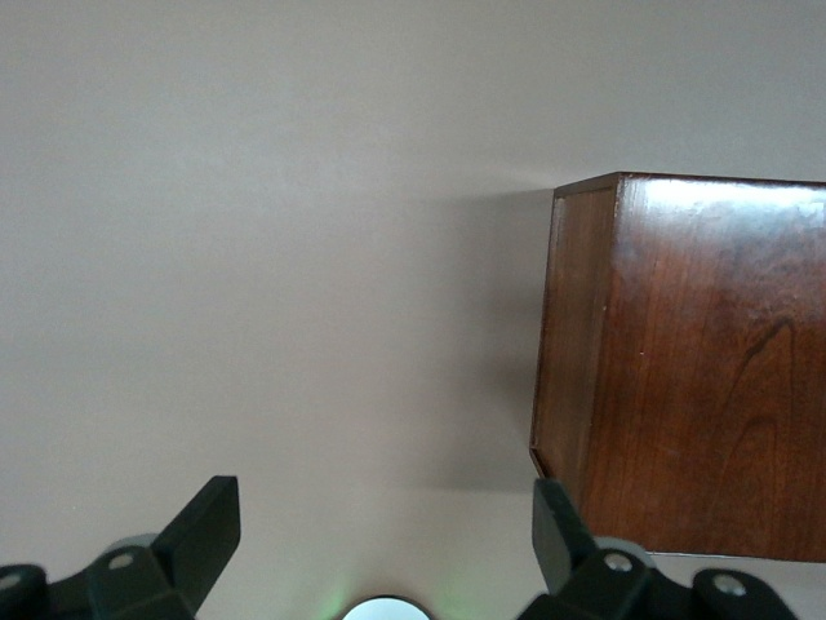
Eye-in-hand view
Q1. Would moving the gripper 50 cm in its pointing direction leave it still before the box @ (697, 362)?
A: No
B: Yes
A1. A

